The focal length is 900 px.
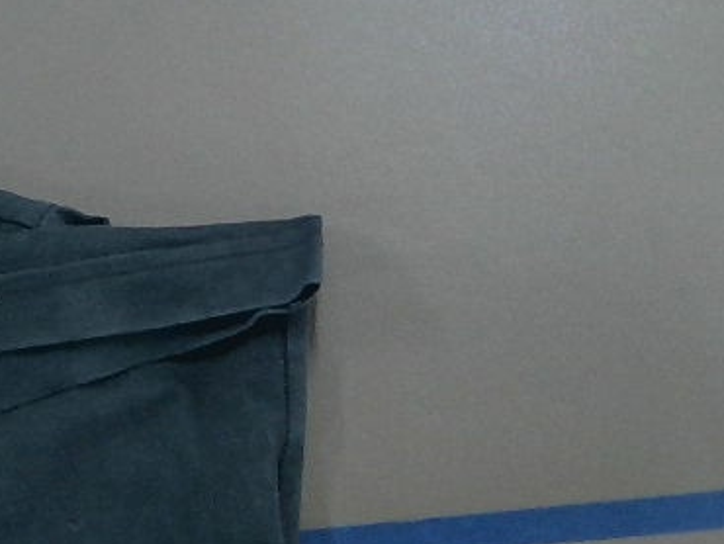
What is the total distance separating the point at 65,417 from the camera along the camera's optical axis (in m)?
0.256

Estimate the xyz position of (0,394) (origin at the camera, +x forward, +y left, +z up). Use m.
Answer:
(0.258, 0.106, -0.036)

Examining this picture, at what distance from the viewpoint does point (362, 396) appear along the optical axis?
0.260m

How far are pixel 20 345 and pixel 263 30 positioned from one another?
12.2 cm

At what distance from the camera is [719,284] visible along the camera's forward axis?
0.856ft

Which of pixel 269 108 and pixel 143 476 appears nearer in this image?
pixel 143 476

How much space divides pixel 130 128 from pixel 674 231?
0.536 feet

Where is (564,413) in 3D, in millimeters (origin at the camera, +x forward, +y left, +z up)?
(257, -55, -39)

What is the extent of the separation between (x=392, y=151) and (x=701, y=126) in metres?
0.087

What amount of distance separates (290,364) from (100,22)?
4.98 inches

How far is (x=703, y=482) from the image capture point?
0.252 metres

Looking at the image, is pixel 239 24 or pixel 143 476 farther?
pixel 239 24

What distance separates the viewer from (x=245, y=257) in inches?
10.33

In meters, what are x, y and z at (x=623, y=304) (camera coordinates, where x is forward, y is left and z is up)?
(0.261, -0.072, -0.009)

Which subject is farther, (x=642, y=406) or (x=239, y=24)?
(x=239, y=24)

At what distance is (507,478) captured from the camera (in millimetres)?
254

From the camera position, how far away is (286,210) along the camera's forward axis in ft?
0.887

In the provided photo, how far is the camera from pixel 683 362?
0.258 metres

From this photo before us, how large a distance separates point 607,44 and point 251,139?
109mm

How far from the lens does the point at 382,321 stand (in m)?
0.263

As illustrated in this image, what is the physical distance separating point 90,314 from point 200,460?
0.053 meters
